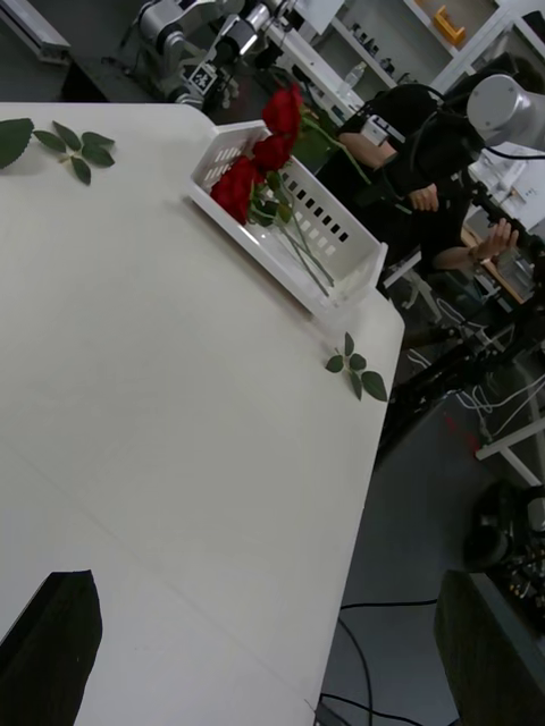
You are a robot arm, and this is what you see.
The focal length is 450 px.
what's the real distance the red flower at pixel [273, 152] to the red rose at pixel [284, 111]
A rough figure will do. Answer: About 8 centimetres.
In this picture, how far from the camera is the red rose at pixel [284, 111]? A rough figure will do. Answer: Looks like 76 centimetres.
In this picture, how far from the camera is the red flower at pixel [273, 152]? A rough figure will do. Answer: That's 83 centimetres.
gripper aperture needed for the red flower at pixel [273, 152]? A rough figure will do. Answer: That'd be about 7 centimetres.
